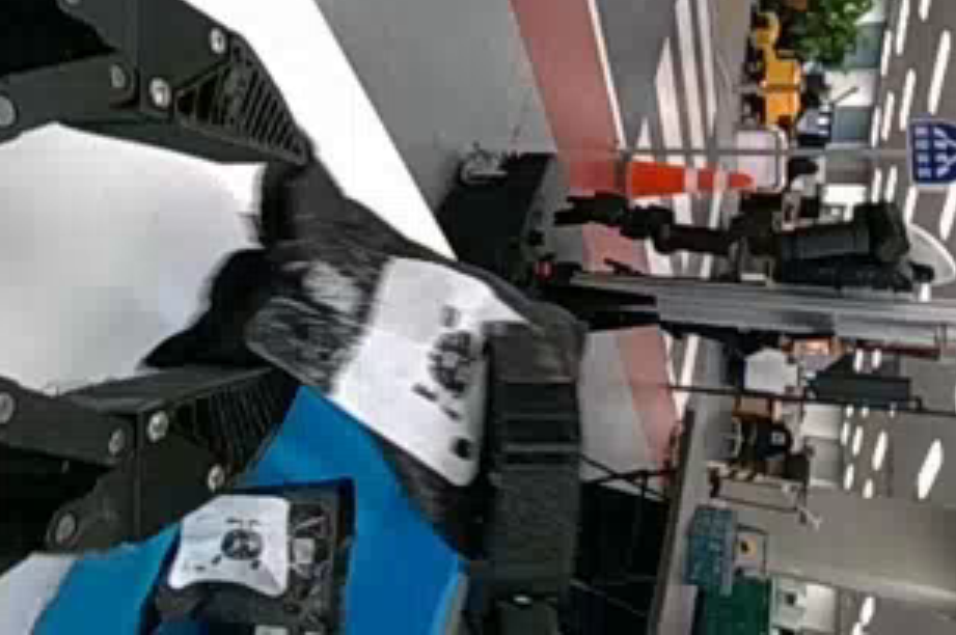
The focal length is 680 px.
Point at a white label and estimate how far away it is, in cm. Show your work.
Pixel: (231, 549)
Endpoints: (228, 579), (237, 496)
Apparent size = sqrt((237 - 228)**2 + (579 - 496)**2) = 83 px
Real size ~ 4.7 cm
Distance = focal length * real size / apparent size = 680 * 4.7 / 83 = 38.5 cm
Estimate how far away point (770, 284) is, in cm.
184.3
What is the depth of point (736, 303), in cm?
184.9
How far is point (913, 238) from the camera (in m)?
1.787
